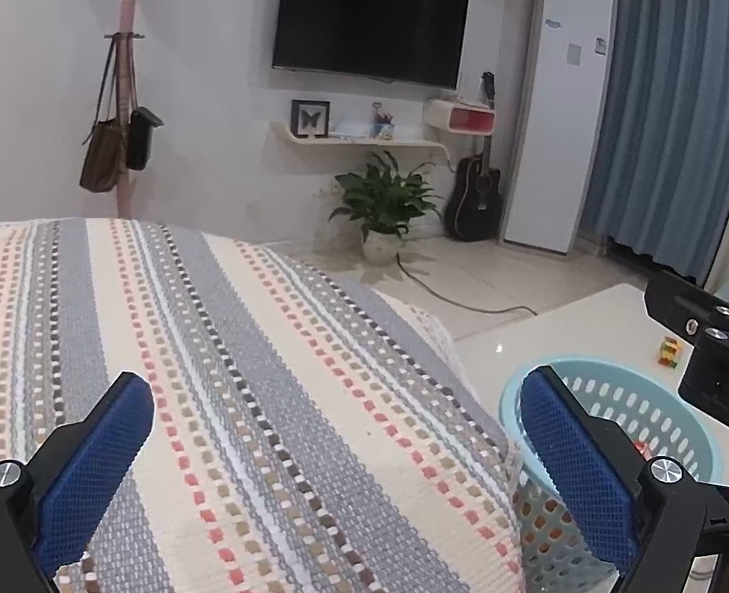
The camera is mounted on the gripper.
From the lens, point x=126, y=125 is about 131 cm away.
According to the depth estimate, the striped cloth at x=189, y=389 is 28 cm from the camera.
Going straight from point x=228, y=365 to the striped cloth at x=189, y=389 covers 4 cm.
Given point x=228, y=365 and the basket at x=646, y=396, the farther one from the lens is the basket at x=646, y=396.
